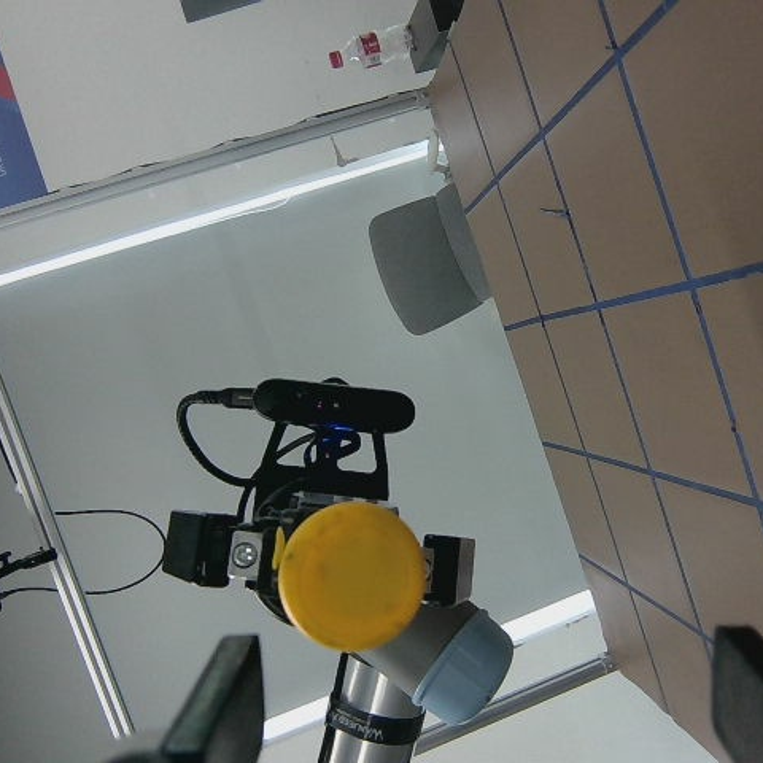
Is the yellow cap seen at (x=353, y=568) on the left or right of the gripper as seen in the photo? left
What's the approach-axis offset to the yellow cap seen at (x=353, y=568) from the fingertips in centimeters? 3.8
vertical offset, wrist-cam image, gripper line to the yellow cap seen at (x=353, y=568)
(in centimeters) up by 0.3
